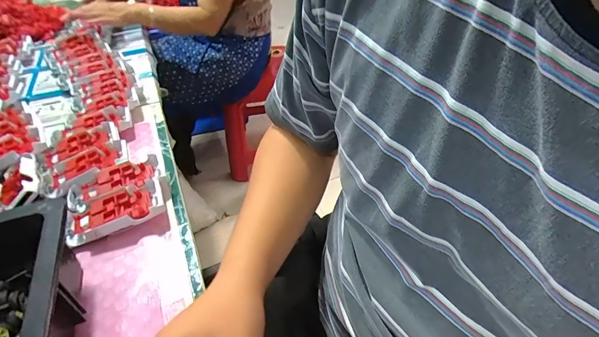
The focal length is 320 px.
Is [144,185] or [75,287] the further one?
[144,185]

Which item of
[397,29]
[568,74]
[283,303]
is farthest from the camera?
[283,303]

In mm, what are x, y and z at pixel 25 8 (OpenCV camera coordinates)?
(-684, -398, 809)

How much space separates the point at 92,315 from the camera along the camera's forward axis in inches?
13.59

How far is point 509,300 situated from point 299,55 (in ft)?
0.87

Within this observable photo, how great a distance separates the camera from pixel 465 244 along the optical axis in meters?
0.23

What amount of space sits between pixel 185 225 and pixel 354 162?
0.26m

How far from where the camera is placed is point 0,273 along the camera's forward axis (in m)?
0.34

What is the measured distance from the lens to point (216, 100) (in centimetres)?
119.2

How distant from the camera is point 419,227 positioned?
0.26m

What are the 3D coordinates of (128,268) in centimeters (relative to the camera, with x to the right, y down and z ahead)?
(-20.2, 11.8, 38.4)

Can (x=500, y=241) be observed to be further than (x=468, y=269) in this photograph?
No

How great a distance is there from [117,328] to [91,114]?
0.37m

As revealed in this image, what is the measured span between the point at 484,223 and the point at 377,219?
0.09 m

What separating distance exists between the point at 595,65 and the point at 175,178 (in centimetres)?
48.2

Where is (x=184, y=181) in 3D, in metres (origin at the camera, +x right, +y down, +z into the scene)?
(-0.432, 0.051, 1.219)

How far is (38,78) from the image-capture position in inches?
27.34

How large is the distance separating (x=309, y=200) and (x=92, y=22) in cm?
72.1

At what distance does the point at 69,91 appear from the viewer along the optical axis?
2.104 ft

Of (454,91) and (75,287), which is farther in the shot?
(75,287)

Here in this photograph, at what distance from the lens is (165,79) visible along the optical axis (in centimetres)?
111.4

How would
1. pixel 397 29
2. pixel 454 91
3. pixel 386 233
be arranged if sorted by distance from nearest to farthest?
pixel 454 91
pixel 397 29
pixel 386 233

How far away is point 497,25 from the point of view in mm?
177
